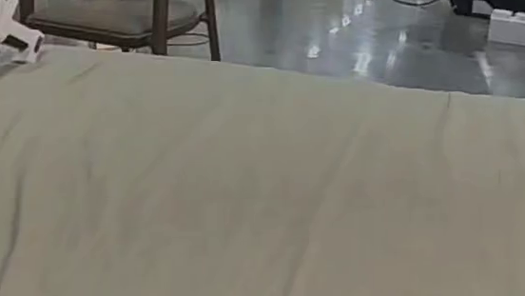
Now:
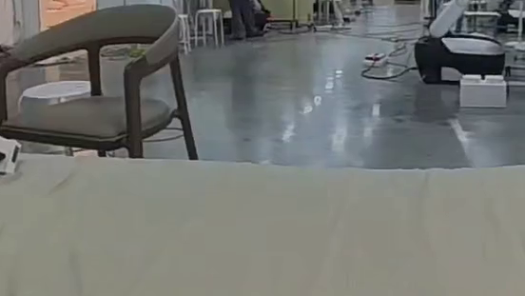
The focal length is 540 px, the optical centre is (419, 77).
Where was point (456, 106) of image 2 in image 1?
[484, 39]
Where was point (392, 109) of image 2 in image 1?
[419, 36]
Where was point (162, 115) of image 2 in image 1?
[189, 17]
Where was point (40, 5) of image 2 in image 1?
out of view
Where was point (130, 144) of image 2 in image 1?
[155, 43]
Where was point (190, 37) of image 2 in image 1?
out of view
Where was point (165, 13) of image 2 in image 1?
out of view
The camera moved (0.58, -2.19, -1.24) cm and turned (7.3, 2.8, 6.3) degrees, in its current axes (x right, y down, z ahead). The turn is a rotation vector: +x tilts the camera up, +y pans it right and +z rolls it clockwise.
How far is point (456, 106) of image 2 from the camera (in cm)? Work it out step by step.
Same point in image 1: (484, 39)
Lens distortion: small
With the camera's turn undone = (484, 39) rotated by (-7.3, -2.8, -6.3) degrees = (457, 102)
Disparity in y = 102 - 106 = -4 px, too small to triangulate
Estimated depth ~ 356.6 cm
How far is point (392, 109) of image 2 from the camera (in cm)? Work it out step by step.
Same point in image 1: (419, 36)
Lens distortion: small
With the camera's turn undone = (419, 36) rotated by (-7.3, -2.8, -6.3) degrees = (392, 106)
Disparity in y = 106 - 109 = -3 px, too small to triangulate
Estimated depth ~ 350.9 cm
